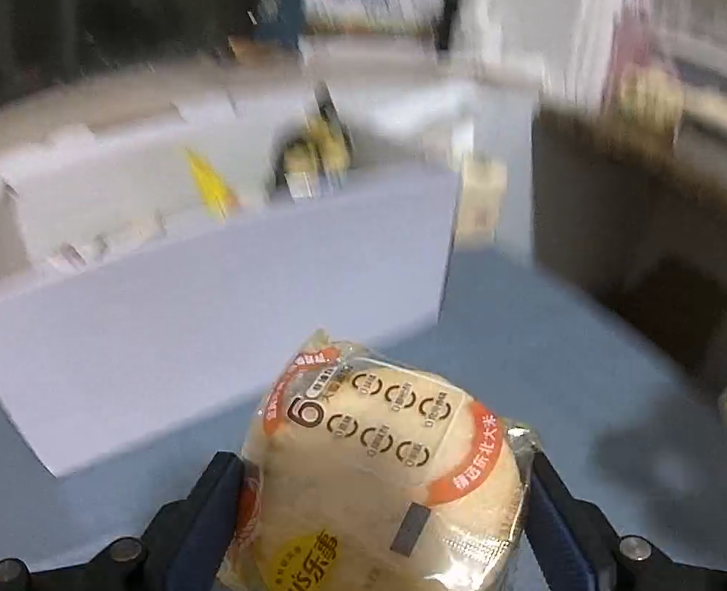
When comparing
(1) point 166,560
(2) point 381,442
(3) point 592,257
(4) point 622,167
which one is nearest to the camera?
(1) point 166,560

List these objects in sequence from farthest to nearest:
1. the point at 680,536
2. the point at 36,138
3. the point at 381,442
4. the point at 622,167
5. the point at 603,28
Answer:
the point at 622,167 > the point at 603,28 > the point at 36,138 > the point at 680,536 > the point at 381,442

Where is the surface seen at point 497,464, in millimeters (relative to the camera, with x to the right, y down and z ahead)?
(32, 40, 98)

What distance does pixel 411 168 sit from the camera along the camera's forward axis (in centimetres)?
30.3

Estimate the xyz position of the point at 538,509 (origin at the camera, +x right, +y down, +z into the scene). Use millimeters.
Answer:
(39, 48, 88)

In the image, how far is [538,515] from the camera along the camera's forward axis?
88 millimetres

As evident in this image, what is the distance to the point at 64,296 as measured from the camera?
0.163 meters

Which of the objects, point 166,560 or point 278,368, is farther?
point 278,368

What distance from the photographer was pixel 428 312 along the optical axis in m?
0.326

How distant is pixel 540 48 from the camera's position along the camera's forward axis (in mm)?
653

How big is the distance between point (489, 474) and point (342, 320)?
187 millimetres

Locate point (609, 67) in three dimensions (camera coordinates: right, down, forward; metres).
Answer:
(0.437, -0.429, 0.656)

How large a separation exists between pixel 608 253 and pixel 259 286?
3.521 feet

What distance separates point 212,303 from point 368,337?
0.120m

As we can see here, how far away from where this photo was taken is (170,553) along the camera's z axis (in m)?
0.066

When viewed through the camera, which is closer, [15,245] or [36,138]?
[15,245]

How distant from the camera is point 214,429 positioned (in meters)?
0.240

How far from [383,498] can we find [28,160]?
16.38 inches

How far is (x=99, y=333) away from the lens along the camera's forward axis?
0.600ft

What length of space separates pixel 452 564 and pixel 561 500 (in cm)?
2.8

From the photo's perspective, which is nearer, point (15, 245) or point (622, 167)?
point (15, 245)

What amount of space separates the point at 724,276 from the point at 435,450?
4.080ft

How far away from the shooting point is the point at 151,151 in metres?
0.335
